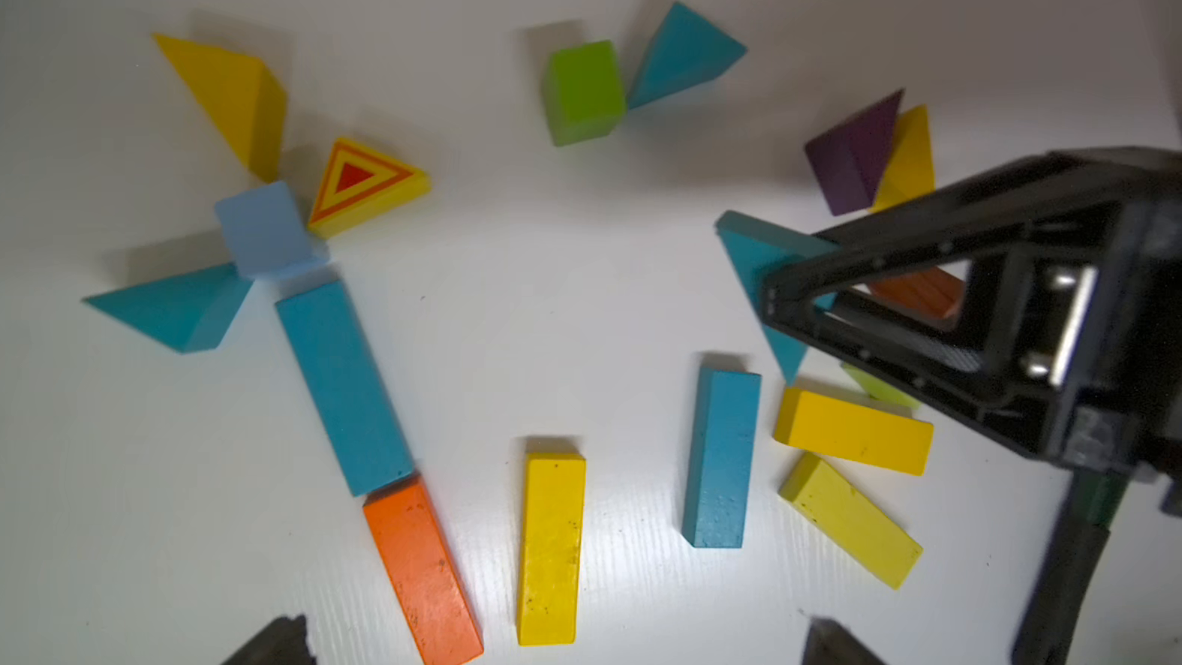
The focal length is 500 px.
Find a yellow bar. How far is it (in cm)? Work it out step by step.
Position in the image: (554, 469)
Edge pixels: (546, 644), (557, 454)
Size in the image = √((557 − 546)² + (644 − 454)²) = 190 px
Actual size ≈ 9.3 cm
Distance from the camera = focal length × actual size / size in the image = 500 × 9.3 / 190 = 24.5 cm
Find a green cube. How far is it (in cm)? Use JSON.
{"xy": [584, 100], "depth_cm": 22.1}
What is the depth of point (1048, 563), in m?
0.327
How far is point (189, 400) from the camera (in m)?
0.230
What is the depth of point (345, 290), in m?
0.232
